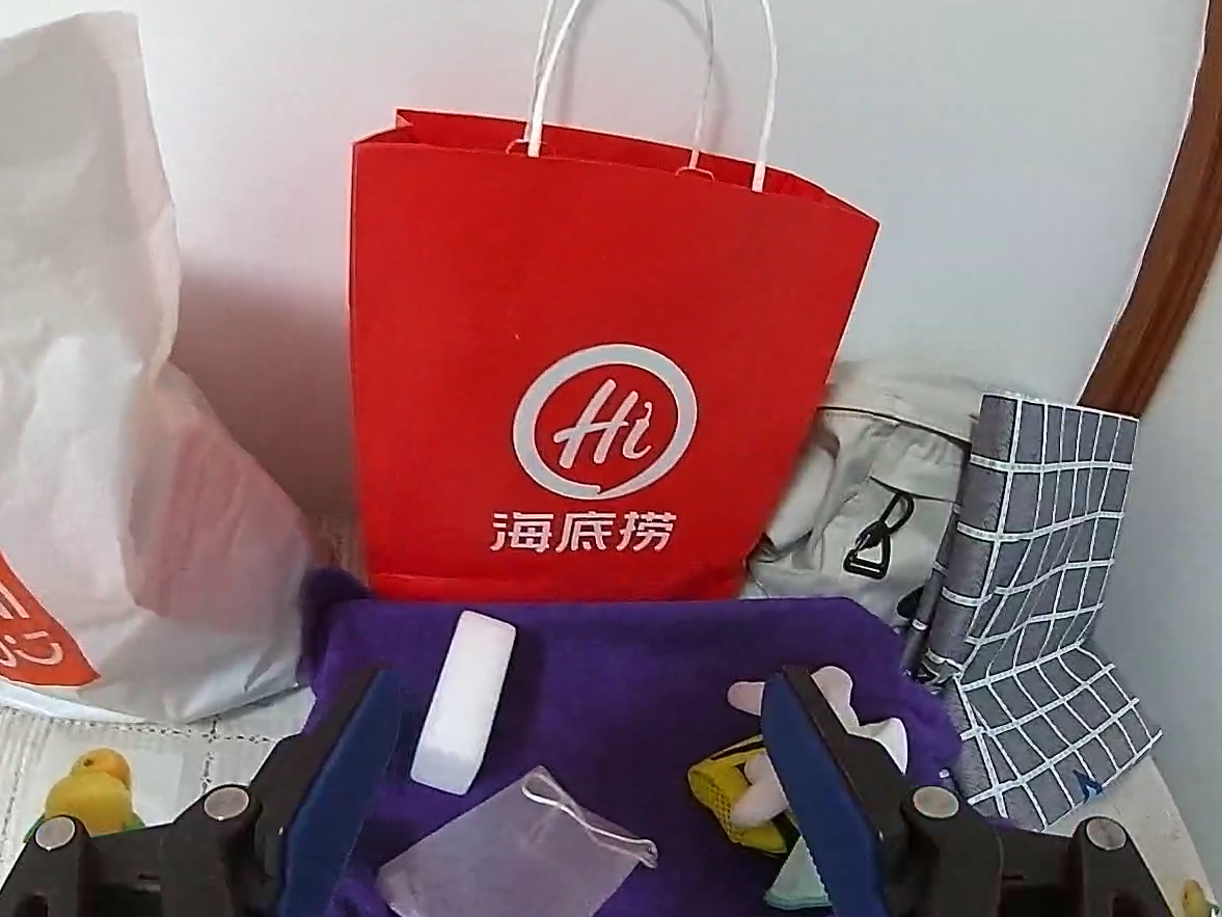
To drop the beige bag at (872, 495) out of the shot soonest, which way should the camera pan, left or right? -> Left
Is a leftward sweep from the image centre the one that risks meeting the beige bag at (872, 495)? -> No
